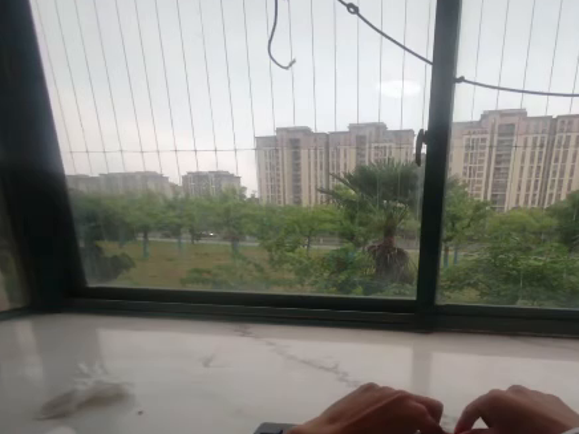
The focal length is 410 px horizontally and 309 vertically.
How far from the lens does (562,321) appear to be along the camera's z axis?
0.74 metres

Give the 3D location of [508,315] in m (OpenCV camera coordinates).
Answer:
(0.462, 0.260, 0.777)

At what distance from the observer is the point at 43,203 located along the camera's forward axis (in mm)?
1123

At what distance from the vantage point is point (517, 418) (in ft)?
0.85

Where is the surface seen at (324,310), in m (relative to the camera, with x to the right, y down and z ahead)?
(0.072, 0.272, 0.907)

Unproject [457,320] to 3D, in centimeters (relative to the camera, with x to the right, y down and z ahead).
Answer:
(35.9, 28.5, 81.1)

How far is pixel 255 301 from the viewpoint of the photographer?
3.090ft

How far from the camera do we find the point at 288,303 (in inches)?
36.32

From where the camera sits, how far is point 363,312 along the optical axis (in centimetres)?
88.0

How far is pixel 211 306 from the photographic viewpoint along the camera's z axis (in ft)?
3.23

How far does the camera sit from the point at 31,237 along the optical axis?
1.14 meters

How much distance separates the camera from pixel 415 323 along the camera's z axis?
0.84 meters
